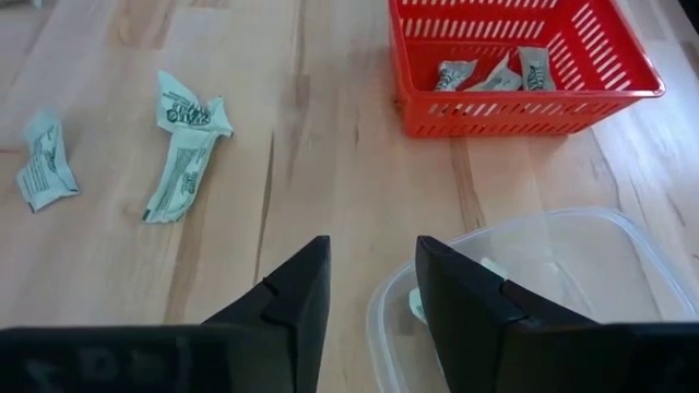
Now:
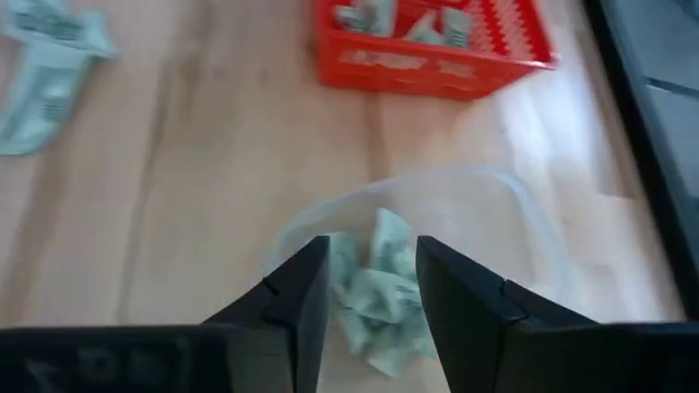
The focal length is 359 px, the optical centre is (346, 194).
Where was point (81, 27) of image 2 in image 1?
[209, 113]
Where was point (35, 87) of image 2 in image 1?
[178, 166]
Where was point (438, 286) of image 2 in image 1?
on the gripper
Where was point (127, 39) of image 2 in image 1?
[241, 118]
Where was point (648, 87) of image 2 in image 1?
out of view
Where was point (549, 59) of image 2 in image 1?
[650, 86]
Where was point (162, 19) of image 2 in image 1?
[267, 96]
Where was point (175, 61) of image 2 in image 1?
[279, 131]
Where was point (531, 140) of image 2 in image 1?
[639, 170]
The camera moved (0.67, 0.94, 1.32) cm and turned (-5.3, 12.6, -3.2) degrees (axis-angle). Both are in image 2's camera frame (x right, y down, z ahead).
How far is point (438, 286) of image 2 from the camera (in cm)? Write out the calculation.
Same point in image 1: it moves with the camera, so can't triangulate
Depth: about 9.0 cm
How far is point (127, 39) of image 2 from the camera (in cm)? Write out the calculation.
Same point in image 1: (241, 118)
Lens distortion: small
With the camera's turn undone = (241, 118) rotated by (5.3, -12.6, 3.2) degrees = (150, 64)
Parallax in y = 64 - 39 = 25 px
Pixels from centre = 64 - 194 = -130 px
Depth = (focal length * move down - pixels from centre * move ahead) / parallax = (359 * 0.94 - (-130) * 1.32) / 25 = (337.46 - (-171.6)) / 25 = 509.06 / 25 = 20.4 cm
